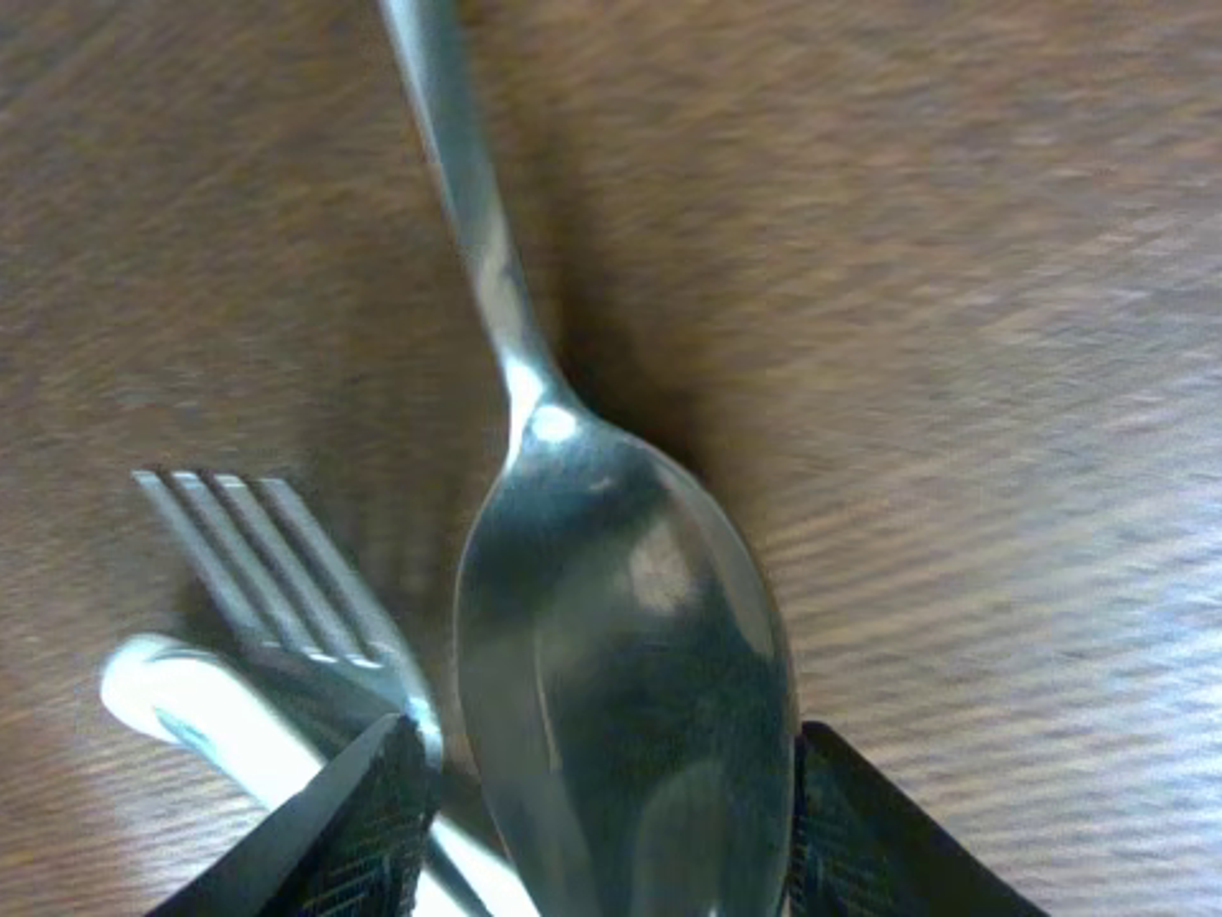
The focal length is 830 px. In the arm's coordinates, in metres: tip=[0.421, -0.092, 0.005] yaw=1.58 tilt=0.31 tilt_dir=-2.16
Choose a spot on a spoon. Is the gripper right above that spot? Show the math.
Spoon: pixel (622, 658)
Spot straight below the gripper: (601, 743)
Error right in the image ≈ 0.002 m
Error up in the image ≈ 0.011 m
Image right, in the arm's axes = (cos(yaw), sin(yaw)) = (cos(1.58), sin(1.58)) = (-0.009, 1.000)
Image up, in the arm's axes = (-sin(yaw), cos(yaw)) = (-1.000, -0.009)
Move = error right × image right + error up × image up = 0.002 × (-0.009, 1.000) + 0.011 × (-1.000, -0.009) = (-0.011, 0.002) m
Goal = tip + move = (0.421, -0.092) + (-0.011, 0.002) = (0.410, -0.090) m
Distance to move = √((-0.011)² + 0.002²) = 0.011 m
Lined up (within 0.02 m)? 0.011 < 0.02, so yes
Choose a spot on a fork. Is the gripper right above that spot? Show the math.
Fork: pixel (301, 610)
Spot straight below the gripper: (601, 743)
Error right in the image ≈ -0.046 m
Error up in the image ≈ 0.007 m
Image right, in the arm's axes = (cos(yaw), sin(yaw)) = (cos(1.58), sin(1.58)) = (-0.009, 1.000)
Image up, in the arm's axes = (-sin(yaw), cos(yaw)) = (-1.000, -0.009)
Move = error right × image right + error up × image up = -0.046 × (-0.009, 1.000) + 0.007 × (-1.000, -0.009) = (-0.007, -0.046) m
Goal = tip + move = (0.421, -0.092) + (-0.007, -0.046) = (0.414, -0.138) m
Distance to move = √((-0.007)² + (-0.046)²) = 0.047 m
Lined up (within 0.02 m)? 0.047 ≥ 0.02, so no
